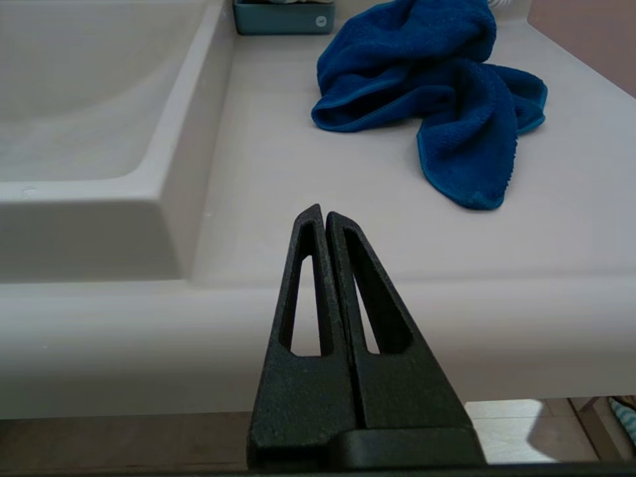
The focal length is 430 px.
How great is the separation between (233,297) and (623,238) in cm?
23.2

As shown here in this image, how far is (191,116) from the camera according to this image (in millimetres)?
265

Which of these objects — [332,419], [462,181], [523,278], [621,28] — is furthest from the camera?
[621,28]

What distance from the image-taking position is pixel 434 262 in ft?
0.807

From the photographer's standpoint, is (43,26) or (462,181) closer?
(462,181)

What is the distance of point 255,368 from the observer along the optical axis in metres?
0.205

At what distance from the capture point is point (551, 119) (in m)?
0.371

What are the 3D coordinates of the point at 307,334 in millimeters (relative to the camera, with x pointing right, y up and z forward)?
(-5, -44, 198)

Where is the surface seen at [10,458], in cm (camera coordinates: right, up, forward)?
(-64.4, -45.9, 84.9)

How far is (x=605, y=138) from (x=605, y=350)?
0.202 m

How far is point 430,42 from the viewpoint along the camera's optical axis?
30.7 cm

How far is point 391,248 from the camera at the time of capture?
0.827 feet

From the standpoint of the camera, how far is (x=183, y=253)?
22.3 centimetres

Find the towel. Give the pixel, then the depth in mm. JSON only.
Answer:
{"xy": [434, 85], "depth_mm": 341}

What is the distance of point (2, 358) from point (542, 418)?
42.61 inches

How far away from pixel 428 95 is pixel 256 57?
0.211m

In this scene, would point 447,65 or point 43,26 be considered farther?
point 43,26

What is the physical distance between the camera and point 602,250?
0.834 feet
